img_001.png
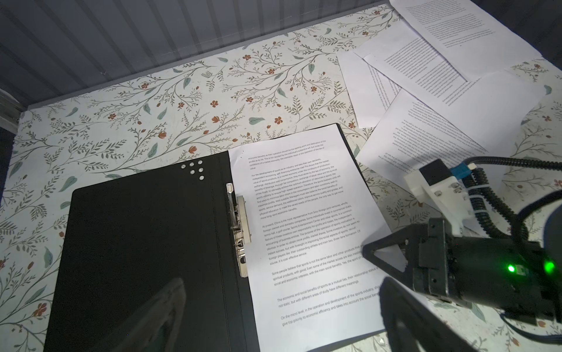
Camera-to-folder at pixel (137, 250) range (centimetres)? 29.9 cm
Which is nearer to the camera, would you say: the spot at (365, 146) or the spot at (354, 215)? the spot at (354, 215)
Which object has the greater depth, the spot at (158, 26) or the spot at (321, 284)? the spot at (158, 26)
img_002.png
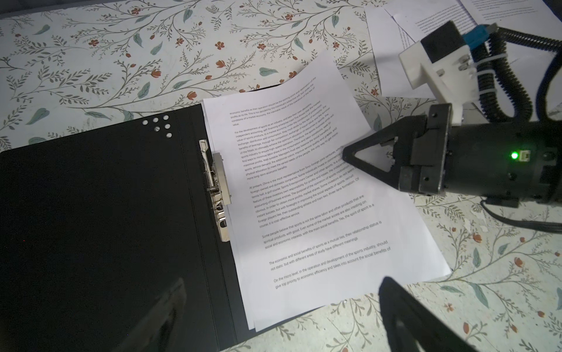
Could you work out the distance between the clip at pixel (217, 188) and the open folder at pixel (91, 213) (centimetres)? 16.2 cm
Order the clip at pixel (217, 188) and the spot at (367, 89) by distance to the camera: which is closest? the clip at pixel (217, 188)
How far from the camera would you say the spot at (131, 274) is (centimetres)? 23.5 cm
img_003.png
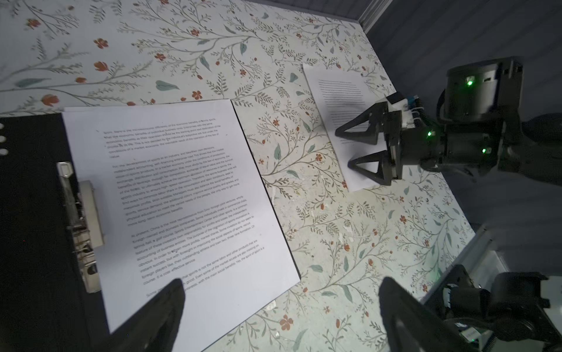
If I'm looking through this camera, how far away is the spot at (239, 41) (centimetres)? 41.1 cm
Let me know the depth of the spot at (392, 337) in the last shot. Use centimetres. 8.4 cm
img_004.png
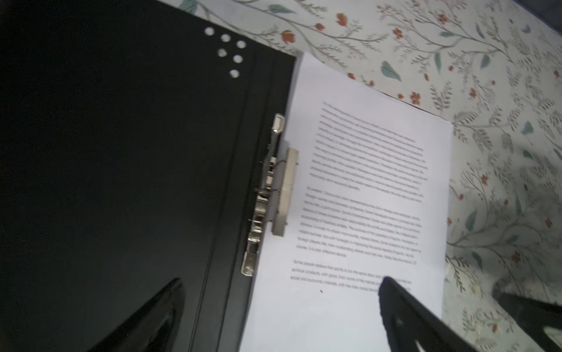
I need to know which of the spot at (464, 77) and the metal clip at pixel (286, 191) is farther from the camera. the spot at (464, 77)
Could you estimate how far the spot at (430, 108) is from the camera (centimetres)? 25.2 cm
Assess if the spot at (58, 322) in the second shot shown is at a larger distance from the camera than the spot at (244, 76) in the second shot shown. no
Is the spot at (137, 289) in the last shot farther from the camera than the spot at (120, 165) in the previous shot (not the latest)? no
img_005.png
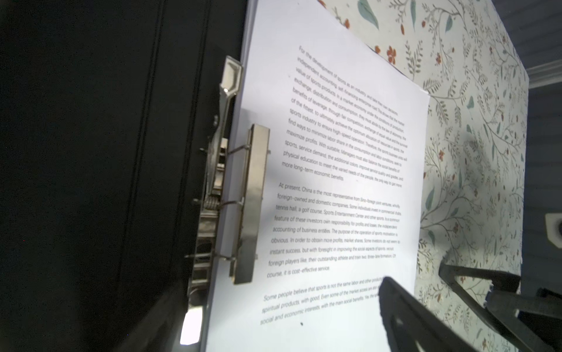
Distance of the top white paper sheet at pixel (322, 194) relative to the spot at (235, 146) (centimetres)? 7.2 cm
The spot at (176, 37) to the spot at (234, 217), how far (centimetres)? 8.9 cm
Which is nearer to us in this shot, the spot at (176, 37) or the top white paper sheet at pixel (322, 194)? the spot at (176, 37)
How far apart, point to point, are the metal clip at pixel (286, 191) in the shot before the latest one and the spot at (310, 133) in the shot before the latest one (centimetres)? 6.5 cm
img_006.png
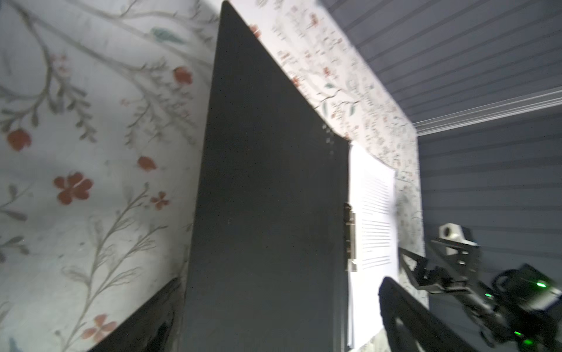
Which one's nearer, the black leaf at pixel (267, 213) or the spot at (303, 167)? the black leaf at pixel (267, 213)
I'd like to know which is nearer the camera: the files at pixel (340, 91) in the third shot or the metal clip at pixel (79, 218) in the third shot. the metal clip
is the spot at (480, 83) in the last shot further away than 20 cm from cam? yes
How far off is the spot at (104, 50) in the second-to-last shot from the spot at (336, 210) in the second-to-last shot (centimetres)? 15.4 cm
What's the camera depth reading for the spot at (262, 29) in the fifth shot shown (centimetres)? 11.6 cm
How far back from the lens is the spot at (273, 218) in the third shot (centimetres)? 30.8 cm
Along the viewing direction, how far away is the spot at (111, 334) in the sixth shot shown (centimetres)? 6.3 cm
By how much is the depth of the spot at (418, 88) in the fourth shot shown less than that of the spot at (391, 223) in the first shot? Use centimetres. 5.4 cm
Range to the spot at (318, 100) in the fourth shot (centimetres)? 20.0 cm
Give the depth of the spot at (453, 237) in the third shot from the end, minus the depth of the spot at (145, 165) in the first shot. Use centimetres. -12.2 cm
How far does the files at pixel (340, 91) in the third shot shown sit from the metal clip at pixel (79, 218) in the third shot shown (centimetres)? 52.8 cm
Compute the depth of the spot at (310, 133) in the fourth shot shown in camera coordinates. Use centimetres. 19.4 cm
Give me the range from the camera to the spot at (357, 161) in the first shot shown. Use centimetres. 34.9 cm
